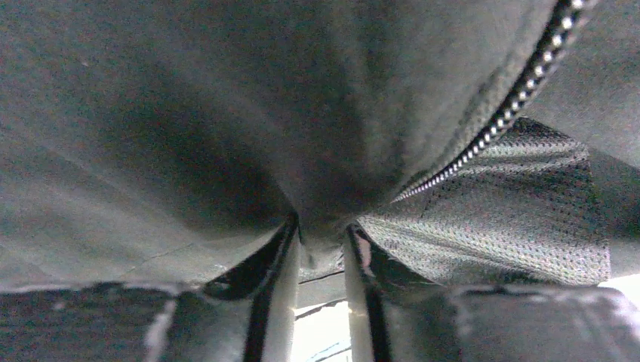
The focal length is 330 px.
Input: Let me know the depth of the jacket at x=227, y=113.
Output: Approximately 0.104 m
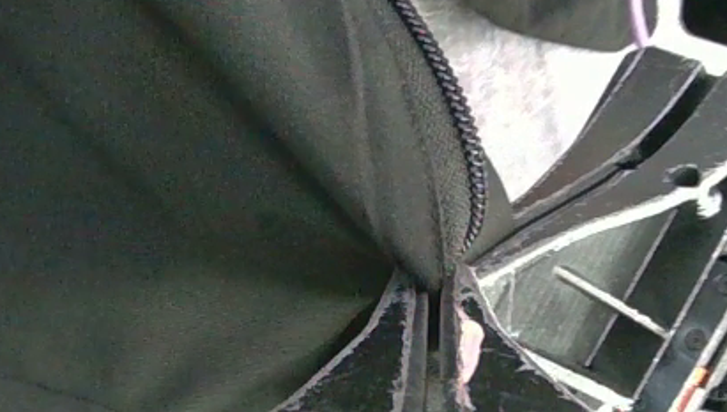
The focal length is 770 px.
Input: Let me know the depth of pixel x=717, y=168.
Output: Approximately 0.196 m
